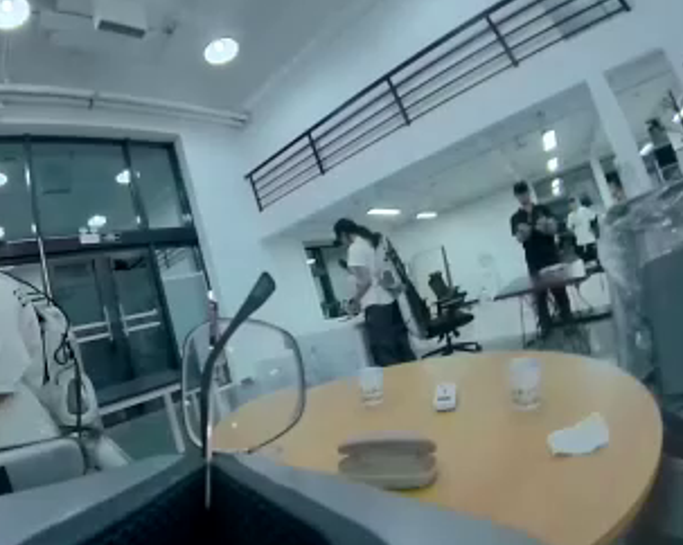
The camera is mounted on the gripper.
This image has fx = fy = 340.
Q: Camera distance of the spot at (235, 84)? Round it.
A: I'd estimate 5.4 m.
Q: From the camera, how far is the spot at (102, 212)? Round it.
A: About 4.1 m.
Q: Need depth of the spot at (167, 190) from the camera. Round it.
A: That's 5.0 m.
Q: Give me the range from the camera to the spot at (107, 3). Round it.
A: 2.7 m.
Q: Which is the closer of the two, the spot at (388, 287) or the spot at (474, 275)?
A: That's the spot at (388, 287).
